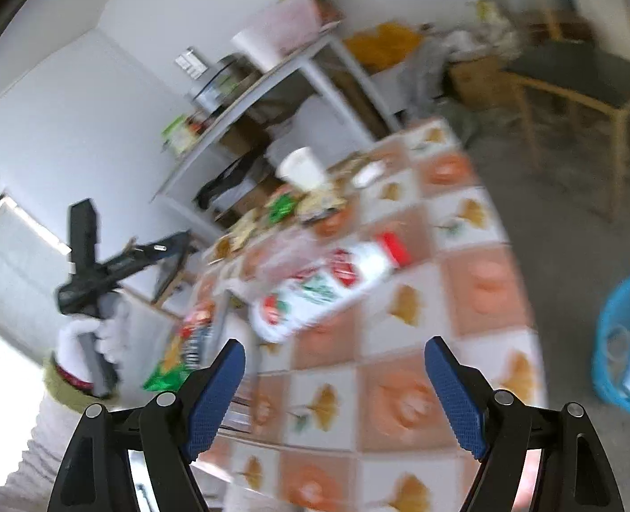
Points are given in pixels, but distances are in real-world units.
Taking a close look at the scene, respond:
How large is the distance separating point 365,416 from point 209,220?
1.638 metres

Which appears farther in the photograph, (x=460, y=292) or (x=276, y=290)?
(x=276, y=290)

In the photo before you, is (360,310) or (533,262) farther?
(533,262)

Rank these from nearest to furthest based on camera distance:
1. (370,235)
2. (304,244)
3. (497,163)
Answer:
1. (370,235)
2. (304,244)
3. (497,163)

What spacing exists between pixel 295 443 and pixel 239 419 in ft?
0.338

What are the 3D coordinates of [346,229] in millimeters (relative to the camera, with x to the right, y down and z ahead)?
(48, -41, 421)

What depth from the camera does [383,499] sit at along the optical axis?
0.162m

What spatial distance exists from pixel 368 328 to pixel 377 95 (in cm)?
134.9

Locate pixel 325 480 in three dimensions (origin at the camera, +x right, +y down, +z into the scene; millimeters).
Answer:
(6, 221, 207)

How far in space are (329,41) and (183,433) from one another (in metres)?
1.403

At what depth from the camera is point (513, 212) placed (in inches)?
27.29

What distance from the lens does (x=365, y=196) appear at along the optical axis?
0.439m

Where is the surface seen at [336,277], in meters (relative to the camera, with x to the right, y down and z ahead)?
(0.023, 0.022, 0.285)

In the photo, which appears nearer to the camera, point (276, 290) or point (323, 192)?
point (276, 290)

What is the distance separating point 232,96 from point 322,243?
0.710 meters

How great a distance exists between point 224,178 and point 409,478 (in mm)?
1608

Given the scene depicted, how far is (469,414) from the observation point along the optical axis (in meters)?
0.064

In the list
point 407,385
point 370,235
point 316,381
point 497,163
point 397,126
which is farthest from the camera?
point 397,126

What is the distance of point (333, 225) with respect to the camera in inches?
17.68

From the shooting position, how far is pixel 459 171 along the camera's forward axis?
1.095 ft

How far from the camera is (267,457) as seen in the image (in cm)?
26.6

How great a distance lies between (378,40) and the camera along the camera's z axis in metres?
1.254

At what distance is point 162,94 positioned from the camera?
7.038 feet
